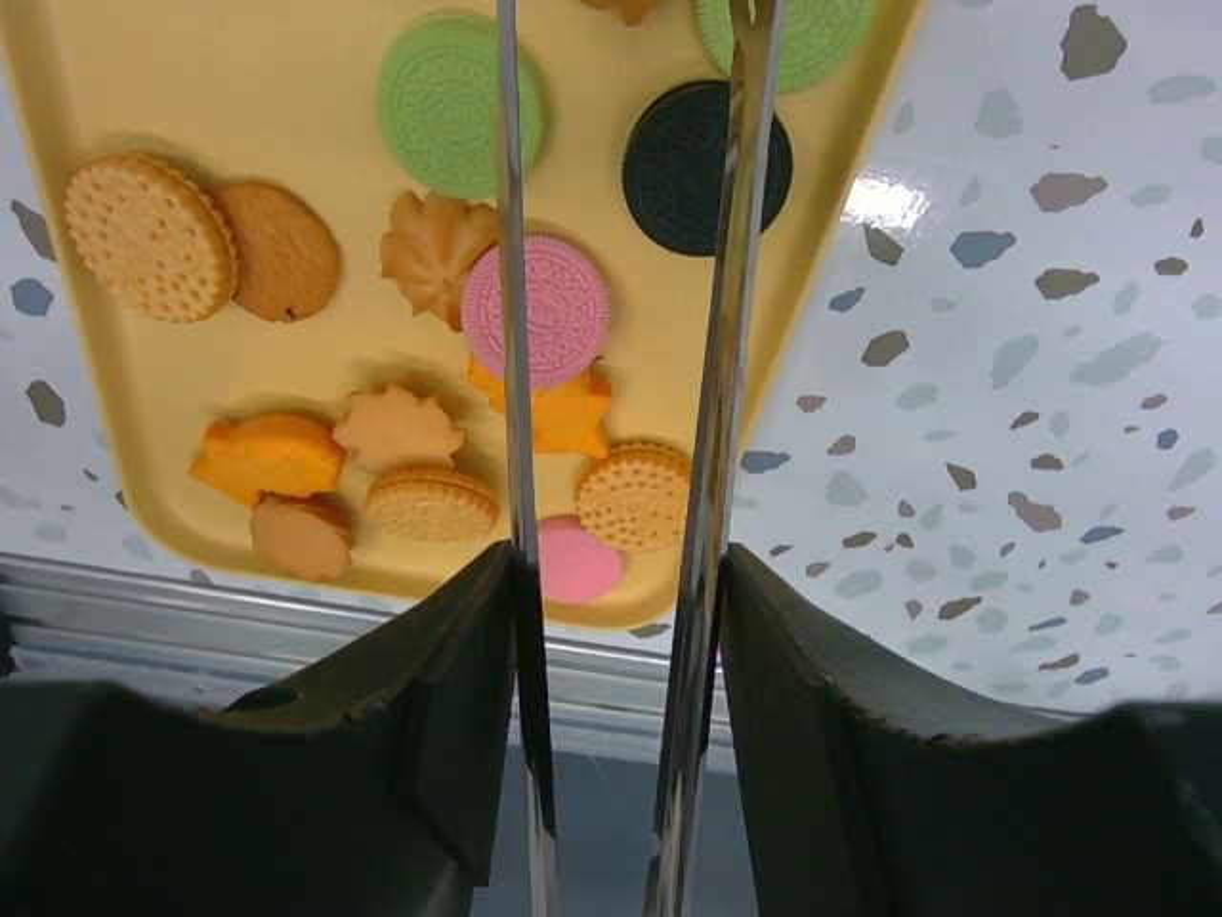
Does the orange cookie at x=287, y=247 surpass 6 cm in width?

no

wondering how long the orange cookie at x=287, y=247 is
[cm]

Estimated 4.1 cm.

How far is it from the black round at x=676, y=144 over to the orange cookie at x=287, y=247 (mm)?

roughly 118 mm

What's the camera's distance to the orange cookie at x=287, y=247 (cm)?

Roughly 22.0 cm from the viewpoint.

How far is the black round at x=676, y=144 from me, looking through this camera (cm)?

Roughly 19.7 cm.

